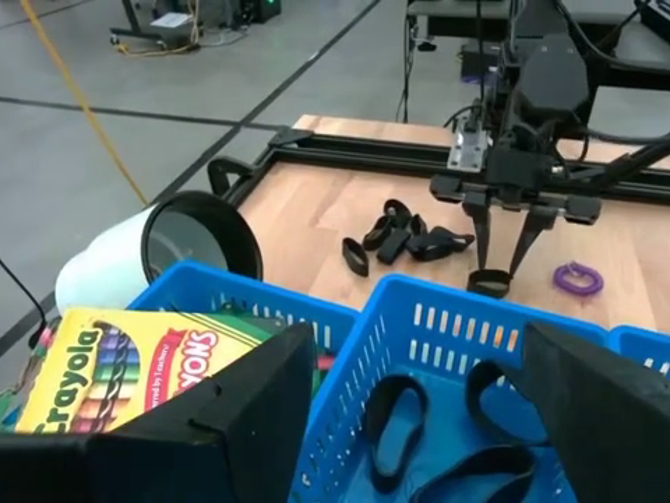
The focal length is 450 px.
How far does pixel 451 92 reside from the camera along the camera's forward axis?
295.6 centimetres

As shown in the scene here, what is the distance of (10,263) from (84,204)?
0.42 metres

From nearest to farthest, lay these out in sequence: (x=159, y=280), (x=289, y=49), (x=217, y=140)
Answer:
(x=159, y=280) → (x=217, y=140) → (x=289, y=49)

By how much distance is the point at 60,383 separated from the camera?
188 mm

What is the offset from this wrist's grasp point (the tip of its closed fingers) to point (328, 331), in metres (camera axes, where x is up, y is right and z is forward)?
(-0.020, -0.023, 0.120)

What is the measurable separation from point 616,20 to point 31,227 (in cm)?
235.5

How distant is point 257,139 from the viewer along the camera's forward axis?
8.681ft

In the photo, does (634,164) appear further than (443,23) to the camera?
No

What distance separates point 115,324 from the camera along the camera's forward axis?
0.21 meters

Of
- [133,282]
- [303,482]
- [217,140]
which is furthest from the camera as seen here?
[217,140]

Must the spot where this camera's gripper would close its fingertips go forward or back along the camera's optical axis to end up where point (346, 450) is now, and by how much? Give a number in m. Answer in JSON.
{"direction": "forward", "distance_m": 0.096}

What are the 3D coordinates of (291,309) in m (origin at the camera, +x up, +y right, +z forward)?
(-0.029, -0.021, 0.231)

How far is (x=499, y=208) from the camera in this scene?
610 millimetres

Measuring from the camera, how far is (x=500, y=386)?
0.757 feet

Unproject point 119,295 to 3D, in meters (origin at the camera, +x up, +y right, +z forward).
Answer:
(-0.032, -0.155, 0.343)

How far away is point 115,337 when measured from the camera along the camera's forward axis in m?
0.21

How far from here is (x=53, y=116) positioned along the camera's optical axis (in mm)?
3083

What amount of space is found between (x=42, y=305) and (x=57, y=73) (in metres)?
2.69

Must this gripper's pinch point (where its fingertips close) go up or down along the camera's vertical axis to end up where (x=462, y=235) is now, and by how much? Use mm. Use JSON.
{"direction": "up", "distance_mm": 40}

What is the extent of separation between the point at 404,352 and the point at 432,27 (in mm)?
930

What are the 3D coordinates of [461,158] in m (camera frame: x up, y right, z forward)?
(0.141, 0.194, 0.675)

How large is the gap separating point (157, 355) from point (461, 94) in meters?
3.07

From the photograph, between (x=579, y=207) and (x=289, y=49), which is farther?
(x=289, y=49)

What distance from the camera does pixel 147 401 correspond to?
7.33 inches

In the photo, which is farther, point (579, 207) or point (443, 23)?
point (443, 23)

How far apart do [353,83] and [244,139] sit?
39.25 inches

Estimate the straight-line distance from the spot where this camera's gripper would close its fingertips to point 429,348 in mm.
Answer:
140
